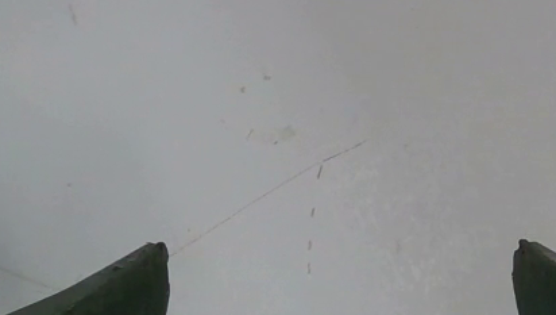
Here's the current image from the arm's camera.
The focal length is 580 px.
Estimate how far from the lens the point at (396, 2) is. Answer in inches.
Maybe 11.7 in.
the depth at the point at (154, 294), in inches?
Estimated at 5.5 in.
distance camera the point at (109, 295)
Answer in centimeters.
Looks like 11.3 cm.
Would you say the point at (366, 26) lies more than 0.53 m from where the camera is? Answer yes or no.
no
